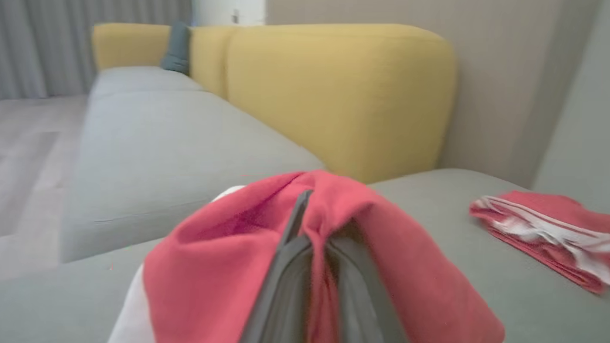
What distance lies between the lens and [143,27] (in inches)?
92.06

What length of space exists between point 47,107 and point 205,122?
2.430 metres

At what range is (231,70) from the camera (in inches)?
56.23

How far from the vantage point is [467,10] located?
72.4cm

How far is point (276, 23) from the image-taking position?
1625 millimetres

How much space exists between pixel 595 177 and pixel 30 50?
3.998 metres

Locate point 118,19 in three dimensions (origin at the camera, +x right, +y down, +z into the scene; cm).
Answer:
(-190.3, -155.8, 294.5)

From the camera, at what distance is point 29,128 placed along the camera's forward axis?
1947mm

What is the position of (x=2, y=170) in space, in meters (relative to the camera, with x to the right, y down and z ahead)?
(-1.438, -0.005, 1.354)

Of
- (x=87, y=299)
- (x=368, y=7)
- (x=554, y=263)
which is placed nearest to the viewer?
(x=87, y=299)

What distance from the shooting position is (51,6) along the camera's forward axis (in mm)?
2646

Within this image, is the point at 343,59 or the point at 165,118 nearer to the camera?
the point at 343,59

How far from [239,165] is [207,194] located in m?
0.112

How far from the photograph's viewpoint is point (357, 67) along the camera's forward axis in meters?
0.668

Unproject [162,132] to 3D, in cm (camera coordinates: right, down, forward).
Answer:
(-39.6, -10.8, 81.0)

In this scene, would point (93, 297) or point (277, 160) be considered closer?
point (93, 297)

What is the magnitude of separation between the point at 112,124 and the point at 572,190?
1385 millimetres

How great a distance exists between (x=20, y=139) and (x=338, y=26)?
208.1cm

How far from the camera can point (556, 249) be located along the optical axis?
35.4cm

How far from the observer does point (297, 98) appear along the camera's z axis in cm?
90.8

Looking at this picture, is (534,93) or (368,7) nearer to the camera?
(534,93)

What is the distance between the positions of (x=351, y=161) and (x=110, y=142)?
2.047 ft

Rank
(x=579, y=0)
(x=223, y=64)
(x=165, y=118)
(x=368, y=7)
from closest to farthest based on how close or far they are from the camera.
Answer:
(x=579, y=0) → (x=165, y=118) → (x=368, y=7) → (x=223, y=64)
